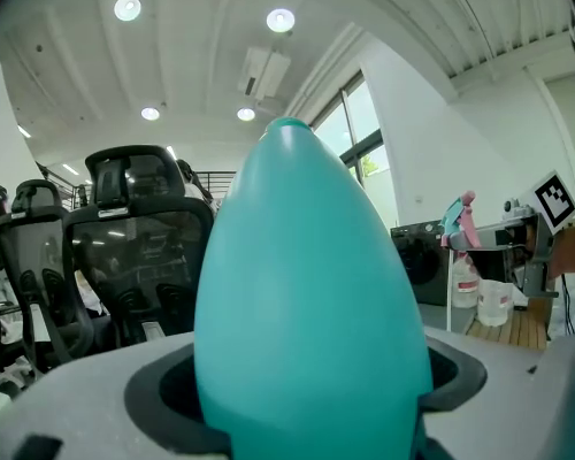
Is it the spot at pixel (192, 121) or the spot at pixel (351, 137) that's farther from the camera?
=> spot at pixel (192, 121)
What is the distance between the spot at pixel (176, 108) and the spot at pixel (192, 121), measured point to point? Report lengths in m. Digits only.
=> 0.65
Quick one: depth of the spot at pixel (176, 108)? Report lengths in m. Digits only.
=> 4.31
